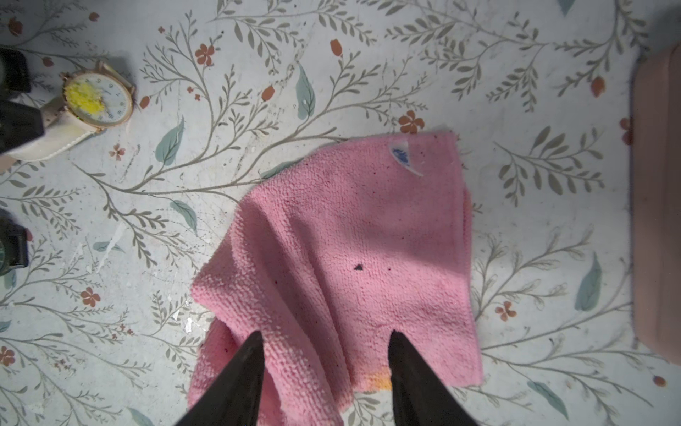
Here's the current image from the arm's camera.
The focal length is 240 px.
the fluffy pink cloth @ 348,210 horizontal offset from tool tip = 0.4 in to the right
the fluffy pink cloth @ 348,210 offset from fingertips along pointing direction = 2.9 in
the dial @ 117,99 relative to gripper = 5.3 in to the left / 3.1 in up / 3.9 in forward
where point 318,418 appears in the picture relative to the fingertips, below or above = below
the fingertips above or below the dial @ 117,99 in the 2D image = below
